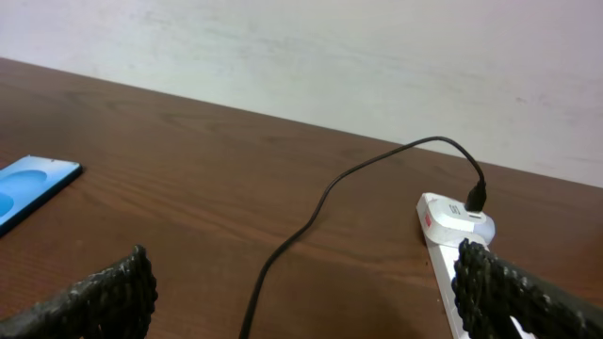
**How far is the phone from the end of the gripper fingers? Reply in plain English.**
Looks like 0.400 metres.

